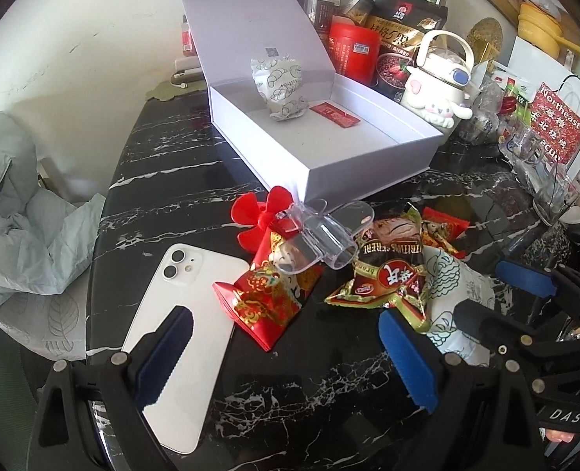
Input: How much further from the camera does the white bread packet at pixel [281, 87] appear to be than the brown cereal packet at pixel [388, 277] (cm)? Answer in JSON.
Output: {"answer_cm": 13.2}
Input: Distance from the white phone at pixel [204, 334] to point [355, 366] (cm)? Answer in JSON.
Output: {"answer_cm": 10.2}
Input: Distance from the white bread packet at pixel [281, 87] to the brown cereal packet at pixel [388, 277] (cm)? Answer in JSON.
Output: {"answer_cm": 26.1}
